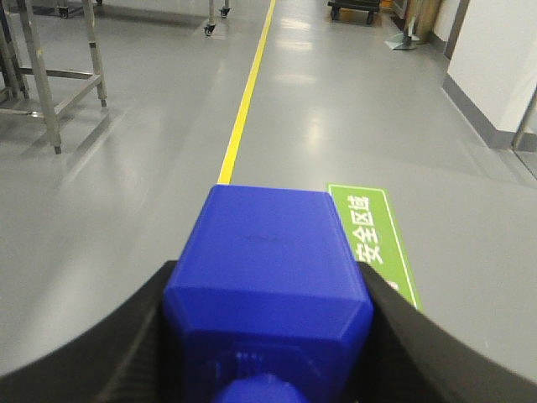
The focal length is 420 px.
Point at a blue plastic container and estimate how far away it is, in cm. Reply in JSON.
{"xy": [267, 297], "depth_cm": 9.2}
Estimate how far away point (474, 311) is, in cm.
140.9
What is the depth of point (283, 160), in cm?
212.2
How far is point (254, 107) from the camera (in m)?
2.639
